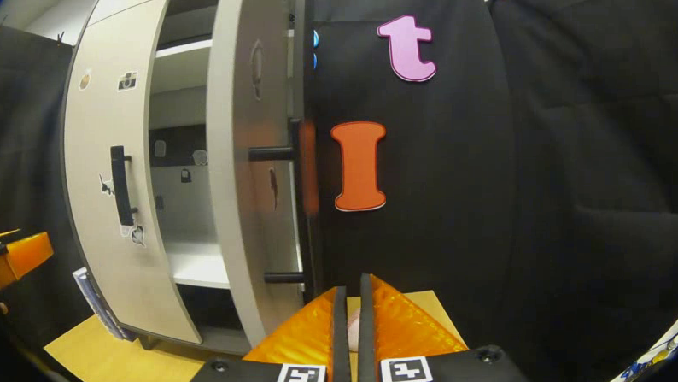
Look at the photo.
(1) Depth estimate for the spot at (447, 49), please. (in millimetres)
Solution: 727 mm.
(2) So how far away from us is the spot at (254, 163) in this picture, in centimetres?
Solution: 17 cm.
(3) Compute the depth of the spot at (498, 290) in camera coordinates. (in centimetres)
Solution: 85 cm.
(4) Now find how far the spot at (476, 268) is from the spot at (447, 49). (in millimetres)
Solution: 844 mm.
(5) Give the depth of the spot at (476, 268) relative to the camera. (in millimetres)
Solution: 832 mm.
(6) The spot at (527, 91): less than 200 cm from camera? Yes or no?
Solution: Yes.
